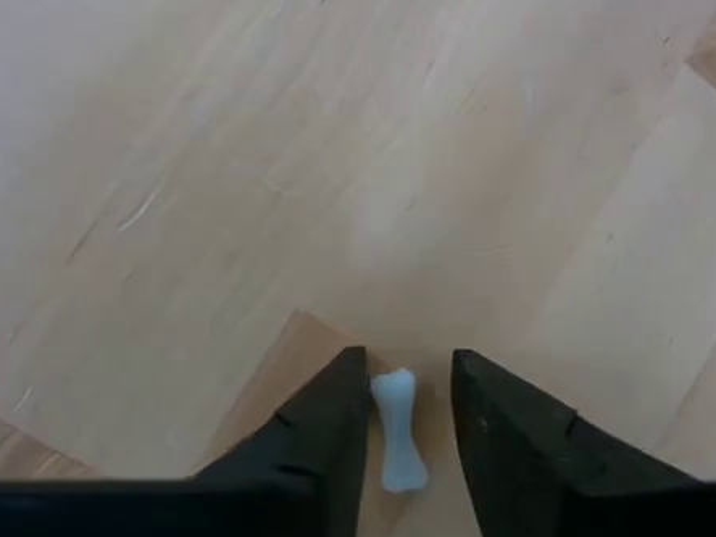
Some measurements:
Question: Given 4 centimetres, is the point at (378, 326) nearer the camera than that?
Options: Yes | No
Answer: No

Question: The point at (12, 362) is how far from the small white bone at (395, 432)?
Options: 12.1 centimetres | 6.9 centimetres
Answer: 6.9 centimetres

Question: The point at (12, 362) — depth?
Options: 18.3 centimetres | 9.0 centimetres | 37.3 centimetres
Answer: 9.0 centimetres

Question: Quick one: depth of the small white bone at (395, 432)?
Options: 6.0 centimetres | 2.3 centimetres | 3.7 centimetres | 9.7 centimetres
Answer: 9.7 centimetres

Question: Estimate how far from the lens the point at (62, 276) is.
Options: 6.1 centimetres | 9.0 centimetres | 19.9 centimetres | 13.4 centimetres
Answer: 9.0 centimetres

Question: Compute the depth of the point at (121, 303) in camera coordinates.
Options: 15.8 centimetres | 9.2 centimetres | 27.2 centimetres
Answer: 9.2 centimetres

Question: Distance between the point at (45, 370) and the point at (655, 26) please
Options: 24.9 centimetres | 13.0 centimetres
Answer: 13.0 centimetres

Question: How far from the camera would you say the point at (655, 26) is?
Options: 10.1 centimetres | 36.4 centimetres | 19.2 centimetres | 68.8 centimetres
Answer: 10.1 centimetres

